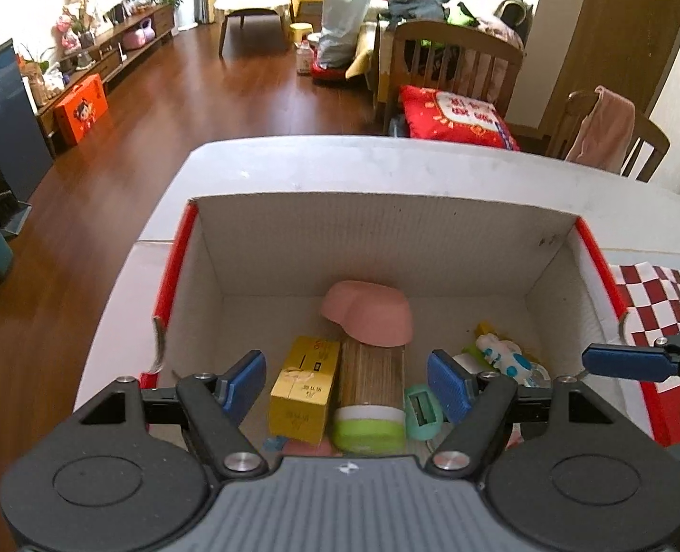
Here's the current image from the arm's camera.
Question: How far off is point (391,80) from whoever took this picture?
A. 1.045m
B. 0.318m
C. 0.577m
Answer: A.

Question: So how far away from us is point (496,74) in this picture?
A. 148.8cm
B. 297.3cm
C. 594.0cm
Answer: A.

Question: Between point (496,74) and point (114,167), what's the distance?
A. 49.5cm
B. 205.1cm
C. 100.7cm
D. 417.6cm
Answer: B.

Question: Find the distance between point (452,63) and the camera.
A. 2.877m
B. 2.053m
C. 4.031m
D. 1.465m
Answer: D.

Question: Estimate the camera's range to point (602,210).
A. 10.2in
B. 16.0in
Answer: B.

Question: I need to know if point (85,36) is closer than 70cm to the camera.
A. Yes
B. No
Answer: B.

